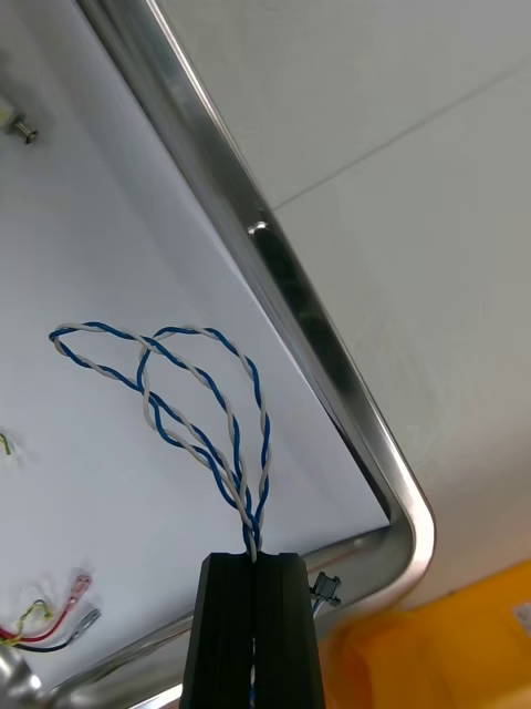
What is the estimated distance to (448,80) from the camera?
175mm

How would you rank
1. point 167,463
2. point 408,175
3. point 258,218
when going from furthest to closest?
point 167,463
point 408,175
point 258,218

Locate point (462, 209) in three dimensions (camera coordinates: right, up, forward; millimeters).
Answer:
(90, 62, 188)

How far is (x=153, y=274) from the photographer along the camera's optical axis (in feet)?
0.623

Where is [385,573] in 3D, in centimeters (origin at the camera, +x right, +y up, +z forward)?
(5.9, -10.0, 19.8)

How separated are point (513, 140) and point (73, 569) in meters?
0.289

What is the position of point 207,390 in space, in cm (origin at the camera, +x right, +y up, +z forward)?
(-2.2, -1.7, 20.1)

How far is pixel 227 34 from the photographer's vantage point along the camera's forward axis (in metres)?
0.171

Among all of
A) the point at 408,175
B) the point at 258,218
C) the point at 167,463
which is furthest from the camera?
the point at 167,463

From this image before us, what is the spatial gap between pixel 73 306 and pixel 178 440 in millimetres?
77

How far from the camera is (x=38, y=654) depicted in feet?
0.772

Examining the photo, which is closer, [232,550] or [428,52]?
[428,52]

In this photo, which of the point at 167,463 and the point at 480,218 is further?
the point at 167,463

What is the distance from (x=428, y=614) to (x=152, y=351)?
19.8 centimetres

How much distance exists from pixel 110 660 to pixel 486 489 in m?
0.219

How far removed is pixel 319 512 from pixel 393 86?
7.55 inches

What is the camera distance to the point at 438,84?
0.176m

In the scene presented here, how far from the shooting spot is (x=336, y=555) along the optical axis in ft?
0.708

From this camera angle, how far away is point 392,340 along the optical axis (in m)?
0.202

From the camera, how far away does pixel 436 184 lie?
0.185 metres

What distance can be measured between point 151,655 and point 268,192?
236 millimetres

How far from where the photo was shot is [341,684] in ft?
0.777

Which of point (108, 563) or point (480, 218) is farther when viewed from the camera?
point (108, 563)
